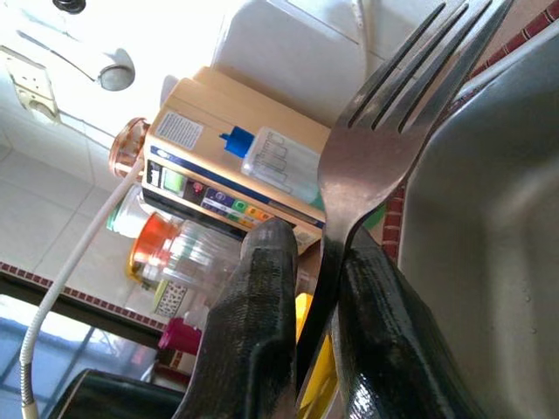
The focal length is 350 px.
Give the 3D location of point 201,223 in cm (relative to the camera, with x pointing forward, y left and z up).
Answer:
(55.3, 12.3, -2.6)

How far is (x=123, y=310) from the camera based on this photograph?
0.91m

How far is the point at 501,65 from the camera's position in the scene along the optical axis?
314mm

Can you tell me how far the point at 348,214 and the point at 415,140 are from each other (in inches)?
0.99

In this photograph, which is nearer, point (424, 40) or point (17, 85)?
point (424, 40)

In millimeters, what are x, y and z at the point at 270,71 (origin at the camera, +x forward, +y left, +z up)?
(496, 12, 192)

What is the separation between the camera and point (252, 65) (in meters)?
0.49

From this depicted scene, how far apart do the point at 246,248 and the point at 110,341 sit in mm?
996

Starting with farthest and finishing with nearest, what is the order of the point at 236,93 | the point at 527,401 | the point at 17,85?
the point at 17,85 → the point at 236,93 → the point at 527,401

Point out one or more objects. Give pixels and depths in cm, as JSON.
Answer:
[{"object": "metal fork", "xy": [408, 115], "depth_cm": 9.2}]

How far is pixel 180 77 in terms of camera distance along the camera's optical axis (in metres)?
0.56

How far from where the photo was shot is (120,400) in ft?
1.67

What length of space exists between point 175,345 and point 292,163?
572mm

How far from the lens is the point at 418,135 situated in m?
0.09

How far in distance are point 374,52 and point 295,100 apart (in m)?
0.14

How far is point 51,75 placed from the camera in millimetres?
649

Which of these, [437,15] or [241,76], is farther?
[241,76]

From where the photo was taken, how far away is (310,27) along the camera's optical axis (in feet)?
1.40
